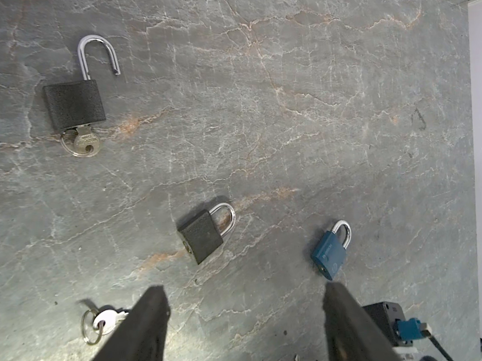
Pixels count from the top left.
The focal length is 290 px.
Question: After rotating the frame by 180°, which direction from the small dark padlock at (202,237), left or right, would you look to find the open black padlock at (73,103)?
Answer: right

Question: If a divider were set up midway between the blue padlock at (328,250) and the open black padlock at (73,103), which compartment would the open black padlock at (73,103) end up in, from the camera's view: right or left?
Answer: left

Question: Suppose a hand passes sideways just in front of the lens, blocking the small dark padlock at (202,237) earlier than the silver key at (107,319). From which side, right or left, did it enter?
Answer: right

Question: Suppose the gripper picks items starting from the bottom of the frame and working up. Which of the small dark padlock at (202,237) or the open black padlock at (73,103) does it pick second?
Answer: the open black padlock

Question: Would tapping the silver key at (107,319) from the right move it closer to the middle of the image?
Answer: no

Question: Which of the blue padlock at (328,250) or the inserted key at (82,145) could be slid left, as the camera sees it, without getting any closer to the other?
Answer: the inserted key

